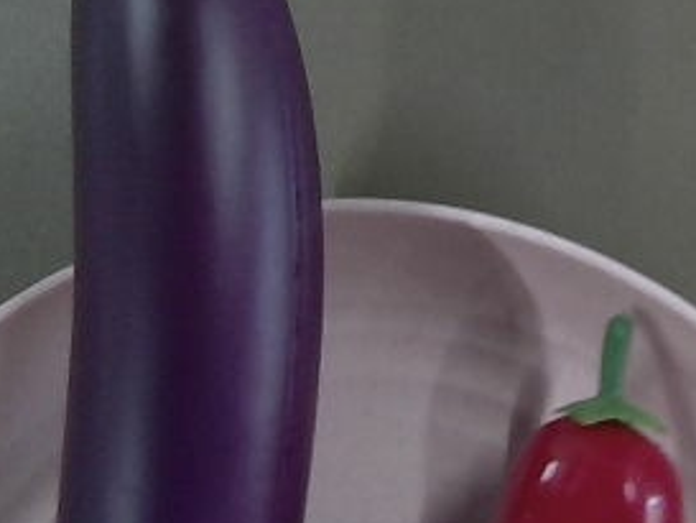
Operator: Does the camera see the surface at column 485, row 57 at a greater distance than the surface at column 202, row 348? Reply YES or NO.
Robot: YES.
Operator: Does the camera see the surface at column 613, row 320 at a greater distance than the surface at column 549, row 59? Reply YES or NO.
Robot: NO.
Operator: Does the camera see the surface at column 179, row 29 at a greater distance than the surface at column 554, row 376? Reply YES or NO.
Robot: NO.
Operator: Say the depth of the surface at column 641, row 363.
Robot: 22.4 centimetres.
